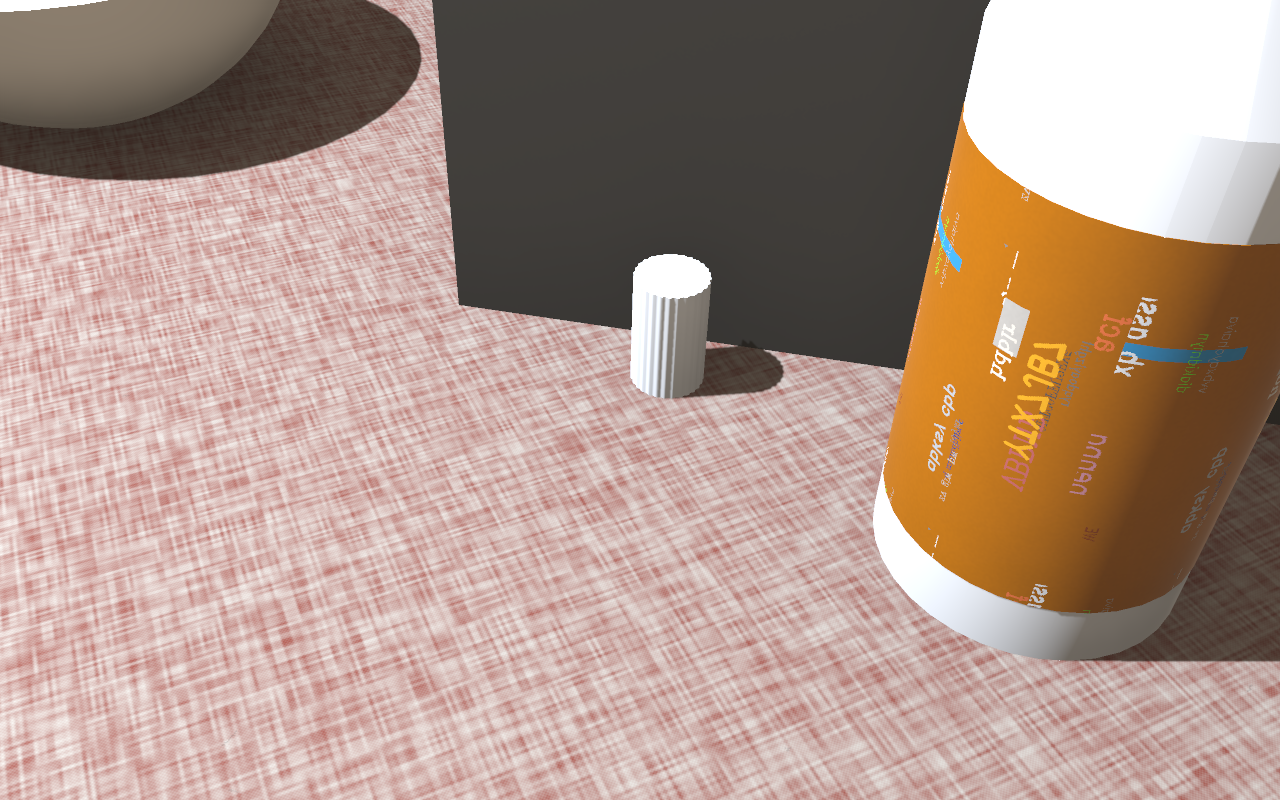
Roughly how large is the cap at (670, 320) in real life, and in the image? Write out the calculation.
Physical span ≈ 3.6 cm
Edge pixels: (668, 397), (673, 254)
Span in the image = √((673 - 668)² + (397 - 254)²) = 143 px
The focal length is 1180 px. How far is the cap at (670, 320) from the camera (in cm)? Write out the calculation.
Depth = focal length · physical span / span in the image = 1180 · 3.6 / 143 = 29.7 cm
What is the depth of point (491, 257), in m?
0.313
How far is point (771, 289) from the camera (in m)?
0.301
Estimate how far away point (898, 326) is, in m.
0.301
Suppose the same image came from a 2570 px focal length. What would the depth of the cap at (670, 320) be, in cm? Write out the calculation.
Depth = focal length · physical span / span in the image = 2570 · 3.6 / 143 = 64.7 cm
